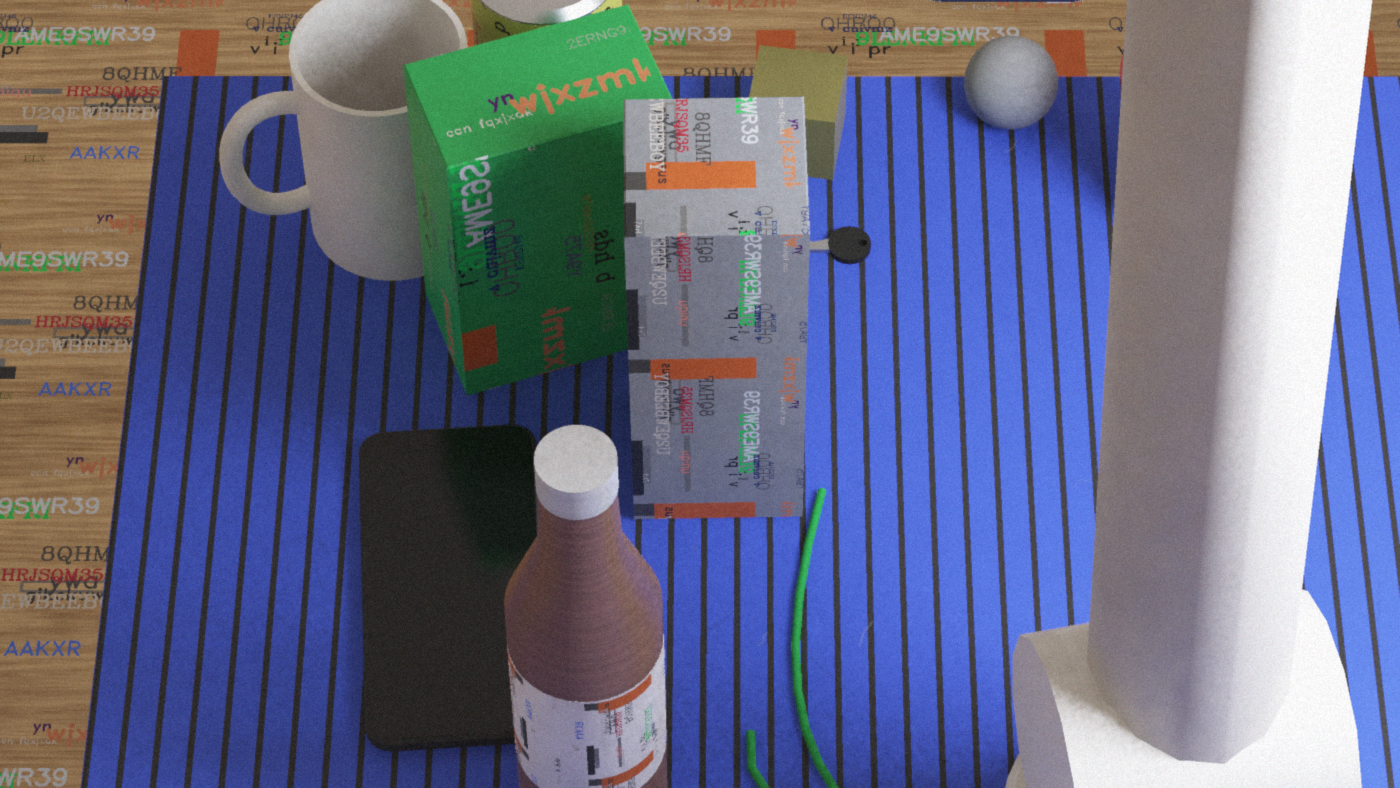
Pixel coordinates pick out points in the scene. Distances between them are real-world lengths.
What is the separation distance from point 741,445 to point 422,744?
0.593ft

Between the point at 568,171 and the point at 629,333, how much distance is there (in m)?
0.087

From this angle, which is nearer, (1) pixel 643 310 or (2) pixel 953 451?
(1) pixel 643 310

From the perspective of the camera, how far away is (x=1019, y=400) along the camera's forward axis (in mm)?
1716

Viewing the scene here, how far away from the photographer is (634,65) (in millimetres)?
1627

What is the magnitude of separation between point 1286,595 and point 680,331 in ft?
0.956

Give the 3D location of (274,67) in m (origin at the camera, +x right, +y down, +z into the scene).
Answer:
(-0.321, -0.246, 2.972)

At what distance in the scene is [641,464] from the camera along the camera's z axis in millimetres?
1647

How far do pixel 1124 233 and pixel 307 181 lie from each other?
1.796 ft

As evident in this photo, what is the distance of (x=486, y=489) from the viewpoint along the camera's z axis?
5.511 feet

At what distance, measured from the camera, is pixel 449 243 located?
164.4 cm

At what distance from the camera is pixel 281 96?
169.5 cm

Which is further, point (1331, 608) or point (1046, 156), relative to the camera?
point (1046, 156)

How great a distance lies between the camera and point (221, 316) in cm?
174.7

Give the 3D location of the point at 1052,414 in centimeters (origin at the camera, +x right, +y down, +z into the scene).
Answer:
(15.3, 0.9, 171.2)

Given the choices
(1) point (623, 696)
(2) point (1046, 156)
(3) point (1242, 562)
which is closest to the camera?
(3) point (1242, 562)

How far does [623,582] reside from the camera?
1459mm

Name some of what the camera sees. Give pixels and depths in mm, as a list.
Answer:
- box [527,193]: 1625 mm
- bottle [585,631]: 1462 mm
